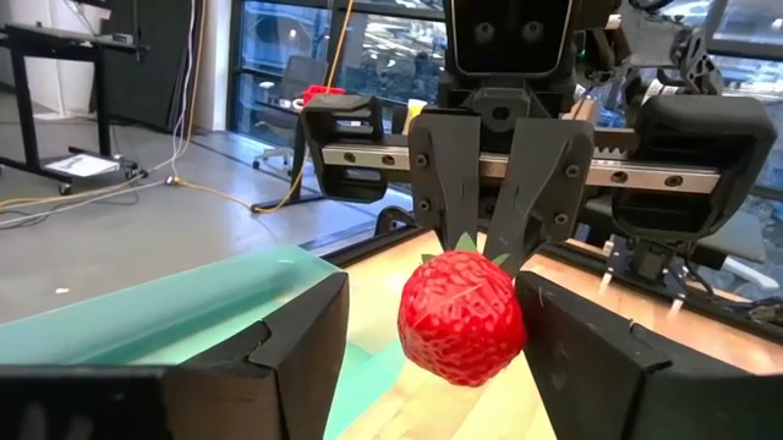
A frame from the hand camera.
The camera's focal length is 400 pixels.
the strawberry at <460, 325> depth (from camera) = 8.8 cm
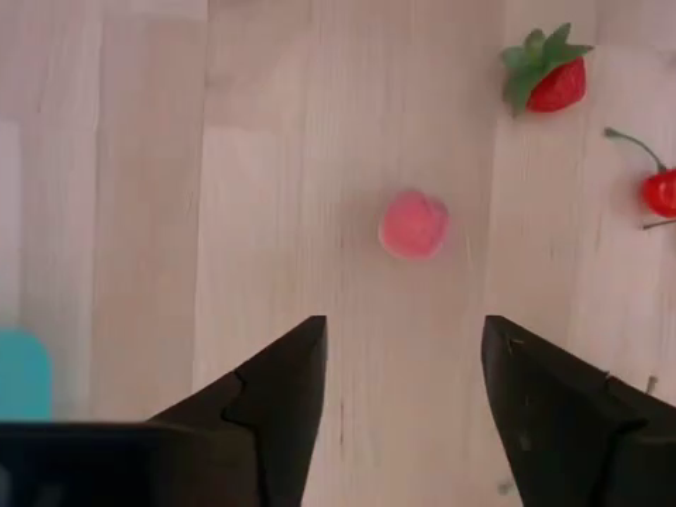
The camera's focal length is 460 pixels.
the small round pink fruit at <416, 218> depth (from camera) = 19.9 cm
